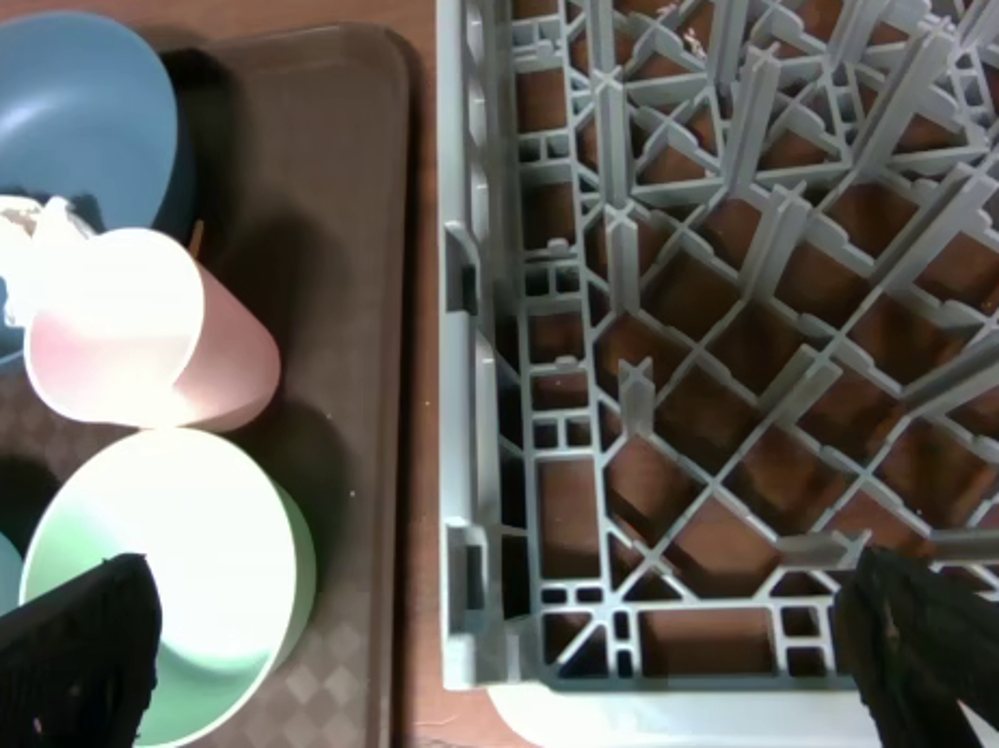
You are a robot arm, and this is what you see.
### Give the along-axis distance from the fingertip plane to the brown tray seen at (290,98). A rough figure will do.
33cm

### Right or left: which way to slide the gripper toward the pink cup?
left

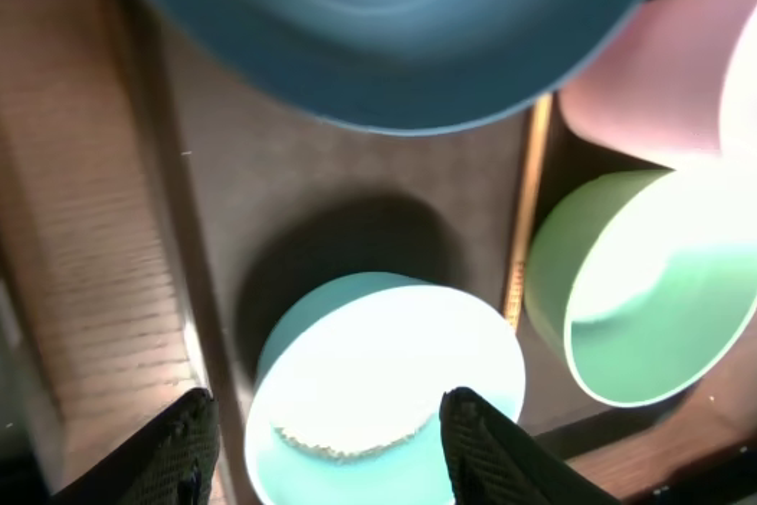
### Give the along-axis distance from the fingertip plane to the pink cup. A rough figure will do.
9cm

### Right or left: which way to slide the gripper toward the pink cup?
right

